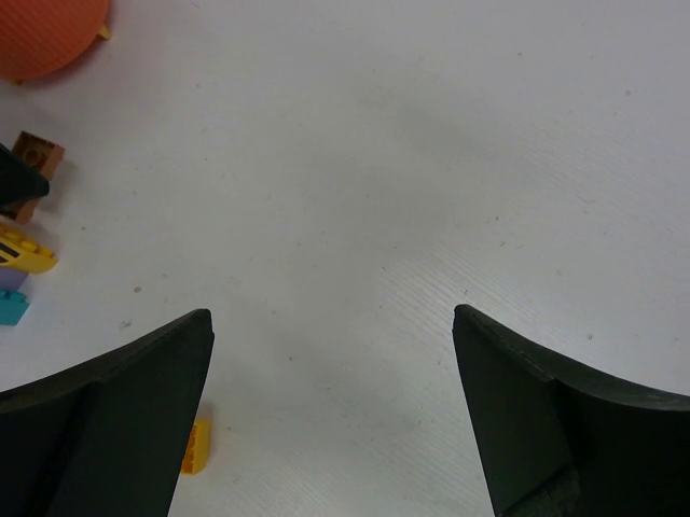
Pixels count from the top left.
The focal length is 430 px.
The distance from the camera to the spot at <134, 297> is 32 centimeters.
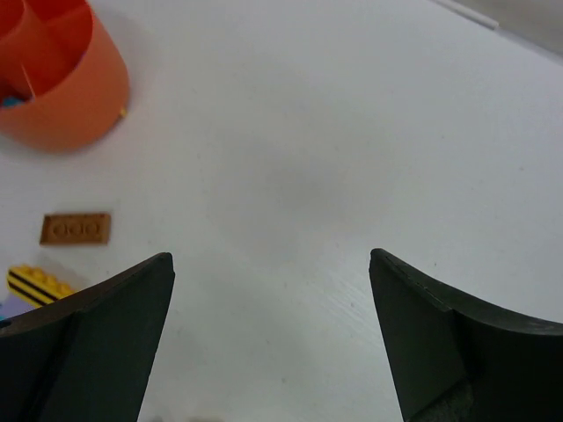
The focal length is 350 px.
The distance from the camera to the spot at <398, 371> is 11 centimeters.
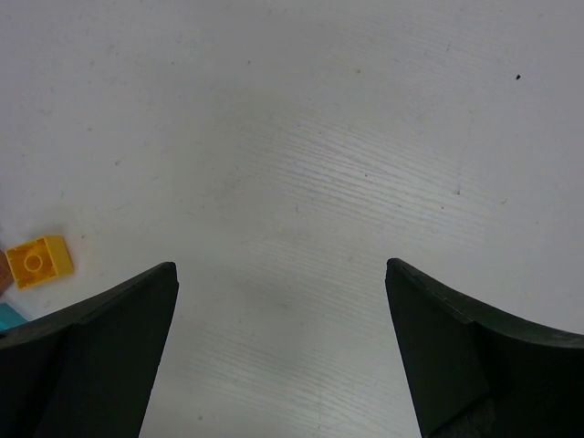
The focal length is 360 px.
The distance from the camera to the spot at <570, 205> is 28 centimeters.
